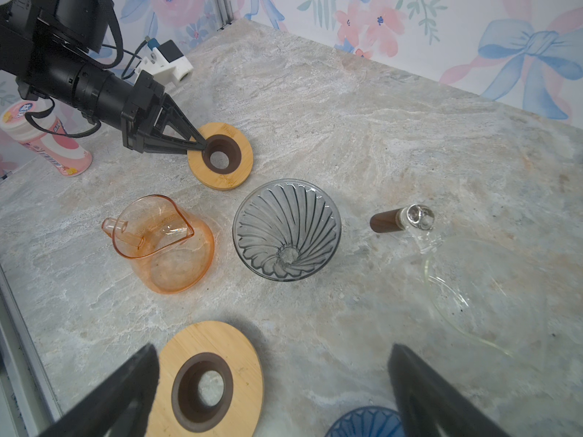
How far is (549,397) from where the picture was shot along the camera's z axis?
24.3 centimetres

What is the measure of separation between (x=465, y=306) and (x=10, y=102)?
80.7cm

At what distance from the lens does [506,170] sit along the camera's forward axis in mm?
364

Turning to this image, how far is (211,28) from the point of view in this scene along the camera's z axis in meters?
0.696

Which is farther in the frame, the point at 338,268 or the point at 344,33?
the point at 344,33

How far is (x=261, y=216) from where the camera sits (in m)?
0.278

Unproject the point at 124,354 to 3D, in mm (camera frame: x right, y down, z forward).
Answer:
(-197, 150, 275)

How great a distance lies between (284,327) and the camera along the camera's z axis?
0.922 ft

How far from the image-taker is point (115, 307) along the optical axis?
30.1 centimetres

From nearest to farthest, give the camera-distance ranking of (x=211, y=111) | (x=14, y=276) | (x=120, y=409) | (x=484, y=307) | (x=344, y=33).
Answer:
(x=120, y=409) < (x=484, y=307) < (x=14, y=276) < (x=211, y=111) < (x=344, y=33)

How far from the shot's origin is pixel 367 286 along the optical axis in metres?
0.298

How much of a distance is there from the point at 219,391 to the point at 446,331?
0.246 m

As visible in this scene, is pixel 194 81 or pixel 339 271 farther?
pixel 194 81

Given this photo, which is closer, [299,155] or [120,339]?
[120,339]

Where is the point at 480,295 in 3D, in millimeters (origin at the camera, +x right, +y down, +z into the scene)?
(207, 80, 287)

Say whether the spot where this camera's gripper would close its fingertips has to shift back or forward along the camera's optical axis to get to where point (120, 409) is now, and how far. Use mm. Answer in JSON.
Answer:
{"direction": "back", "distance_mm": 19}

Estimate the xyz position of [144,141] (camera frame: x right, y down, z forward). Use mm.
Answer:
(-196, -96, 313)

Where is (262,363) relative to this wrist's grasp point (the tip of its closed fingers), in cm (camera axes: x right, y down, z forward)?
(-2.4, 9.8, 17.0)

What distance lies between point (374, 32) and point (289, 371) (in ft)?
1.869

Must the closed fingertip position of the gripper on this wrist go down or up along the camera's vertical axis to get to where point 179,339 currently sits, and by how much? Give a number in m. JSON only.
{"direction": "down", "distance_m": 0.071}

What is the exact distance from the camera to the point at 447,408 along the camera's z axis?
0.204 ft

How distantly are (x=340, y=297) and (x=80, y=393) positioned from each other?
0.310m

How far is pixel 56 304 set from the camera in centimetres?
30.6

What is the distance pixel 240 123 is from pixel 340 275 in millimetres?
316

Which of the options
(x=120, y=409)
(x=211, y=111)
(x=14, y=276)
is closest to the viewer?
(x=120, y=409)

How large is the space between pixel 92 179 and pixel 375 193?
1.555ft

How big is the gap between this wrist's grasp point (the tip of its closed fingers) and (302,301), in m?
0.205
